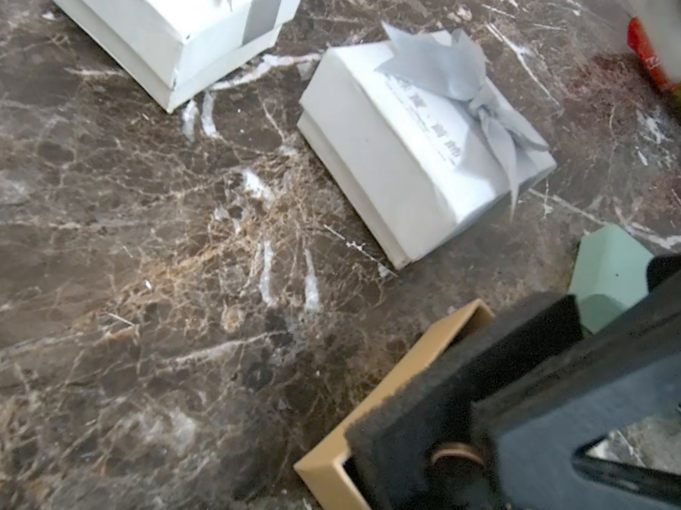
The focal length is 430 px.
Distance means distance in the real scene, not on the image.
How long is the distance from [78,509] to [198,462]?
0.031 m

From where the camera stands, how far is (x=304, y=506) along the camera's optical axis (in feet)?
0.386

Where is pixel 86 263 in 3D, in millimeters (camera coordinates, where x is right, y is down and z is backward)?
(-77, 2, -118)

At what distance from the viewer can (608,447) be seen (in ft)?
0.615

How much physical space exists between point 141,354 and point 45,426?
0.097 feet

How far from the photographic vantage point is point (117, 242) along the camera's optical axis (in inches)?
4.94

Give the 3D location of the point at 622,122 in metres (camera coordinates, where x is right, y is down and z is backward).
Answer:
(0.187, -0.083, -0.343)

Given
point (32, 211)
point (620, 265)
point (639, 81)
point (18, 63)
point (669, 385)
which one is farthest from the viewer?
point (639, 81)

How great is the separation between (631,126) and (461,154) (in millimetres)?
247

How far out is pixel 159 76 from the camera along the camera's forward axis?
146mm

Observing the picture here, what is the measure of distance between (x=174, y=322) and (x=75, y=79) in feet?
0.309

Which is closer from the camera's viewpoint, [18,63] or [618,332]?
[618,332]

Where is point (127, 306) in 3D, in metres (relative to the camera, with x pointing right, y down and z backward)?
(-0.064, 0.014, -0.118)

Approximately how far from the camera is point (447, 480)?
10.5cm

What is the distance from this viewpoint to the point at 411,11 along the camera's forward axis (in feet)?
0.929

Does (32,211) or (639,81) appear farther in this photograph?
(639,81)

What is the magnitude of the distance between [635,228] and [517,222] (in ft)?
0.310

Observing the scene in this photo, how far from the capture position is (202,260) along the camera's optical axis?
137 millimetres

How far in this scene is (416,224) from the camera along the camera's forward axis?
0.158m

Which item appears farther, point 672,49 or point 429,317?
point 429,317

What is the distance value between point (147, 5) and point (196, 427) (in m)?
0.122

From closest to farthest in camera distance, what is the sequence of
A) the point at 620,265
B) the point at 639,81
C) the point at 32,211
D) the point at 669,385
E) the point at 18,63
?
the point at 669,385 → the point at 32,211 → the point at 18,63 → the point at 620,265 → the point at 639,81

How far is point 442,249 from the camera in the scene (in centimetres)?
19.5
